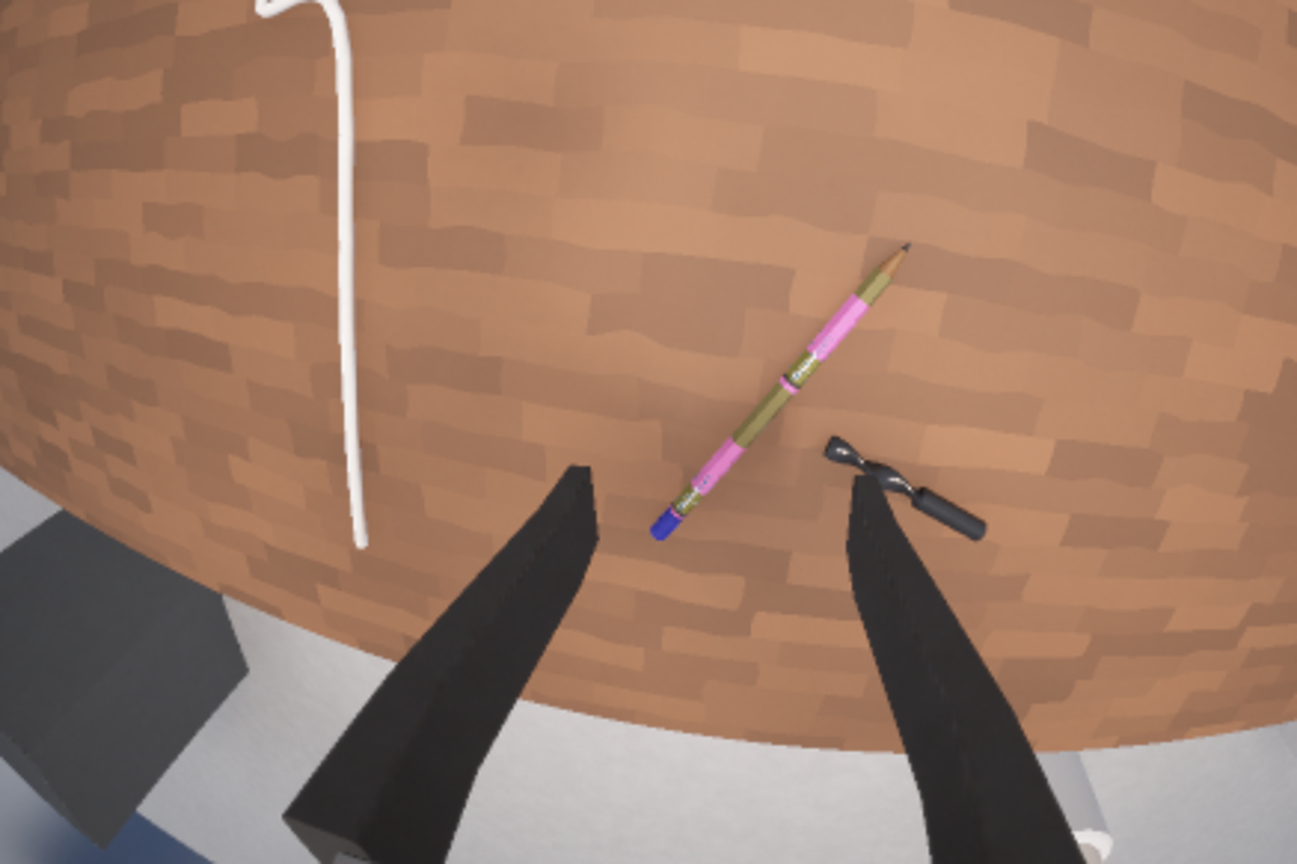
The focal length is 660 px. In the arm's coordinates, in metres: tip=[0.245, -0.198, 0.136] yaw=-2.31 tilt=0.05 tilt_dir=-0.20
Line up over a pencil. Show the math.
Pencil: pixel (779, 393)
Where the gripper would land: (739, 407)
Error right in the picture: about 0.014 m
Error up in the picture: about 0.009 m
Picture right, in the arm's axes = (cos(yaw), sin(yaw)) = (cos(-2.31), sin(-2.31)) = (-0.674, -0.739)
Picture up, in the arm's axes = (-sin(yaw), cos(yaw)) = (0.739, -0.674)
Move = error right * picture right + error up * picture up = 0.014 * (-0.674, -0.739) + 0.009 * (0.739, -0.674) = (-0.003, -0.016) m
Goal = tip + move = (0.245, -0.198) + (-0.003, -0.016) = (0.242, -0.214) m
Distance to move = sqrt((-0.003)^2 + (-0.016)^2) = 0.016 m
Lined up before the move (within 0.02 m)? 0.016 < 0.02, so yes
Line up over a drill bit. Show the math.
Drill bit: pixel (915, 494)
Where the gripper would land: (739, 407)
Error right in the picture: about 0.064 m
Error up in the picture: about -0.028 m
Picture right, in the arm's axes = (cos(yaw), sin(yaw)) = (cos(-2.31), sin(-2.31)) = (-0.674, -0.739)
Picture up, in the arm's axes = (-sin(yaw), cos(yaw)) = (0.739, -0.674)
Move = error right * picture right + error up * picture up = 0.064 * (-0.674, -0.739) + (-0.028) * (0.739, -0.674) = (-0.064, -0.028) m
Goal = tip + move = (0.245, -0.198) + (-0.064, -0.028) = (0.181, -0.226) m
Distance to move = sqrt((-0.064)^2 + (-0.028)^2) = 0.070 m
Lined up before the move (within 0.02 m)? 0.070 >= 0.02, so no
